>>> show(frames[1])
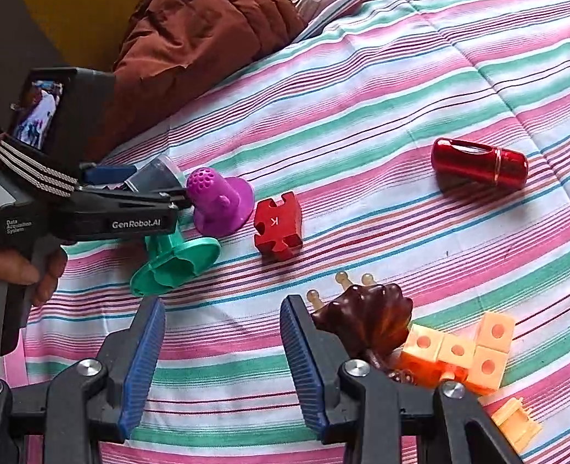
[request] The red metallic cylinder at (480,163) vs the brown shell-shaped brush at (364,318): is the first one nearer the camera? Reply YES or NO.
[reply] NO
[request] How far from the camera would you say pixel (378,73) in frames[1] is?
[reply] Roughly 28.5 cm
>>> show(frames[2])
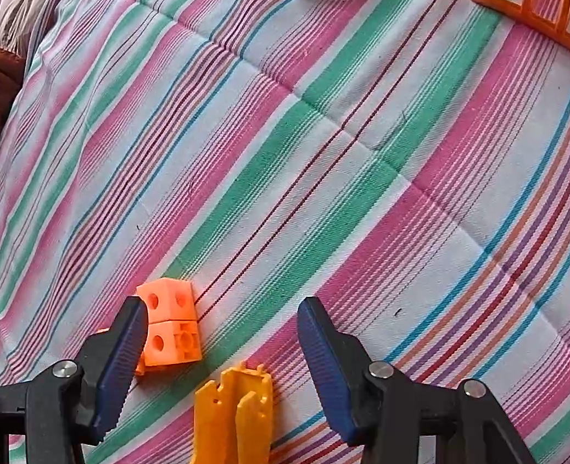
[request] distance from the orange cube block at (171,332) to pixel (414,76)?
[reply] Roughly 15.2 cm
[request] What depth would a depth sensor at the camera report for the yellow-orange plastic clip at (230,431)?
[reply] Roughly 12.1 cm
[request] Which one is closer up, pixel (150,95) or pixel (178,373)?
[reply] Pixel (178,373)
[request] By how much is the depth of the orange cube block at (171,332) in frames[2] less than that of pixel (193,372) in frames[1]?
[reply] 7.6 cm
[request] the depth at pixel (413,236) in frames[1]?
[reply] Roughly 21.1 cm
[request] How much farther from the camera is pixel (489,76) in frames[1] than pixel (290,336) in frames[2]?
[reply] 10.8 cm
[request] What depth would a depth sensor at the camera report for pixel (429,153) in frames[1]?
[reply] Roughly 23.3 cm
